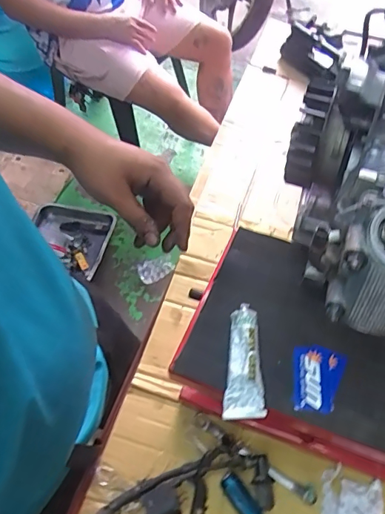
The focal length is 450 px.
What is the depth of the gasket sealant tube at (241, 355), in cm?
50.7
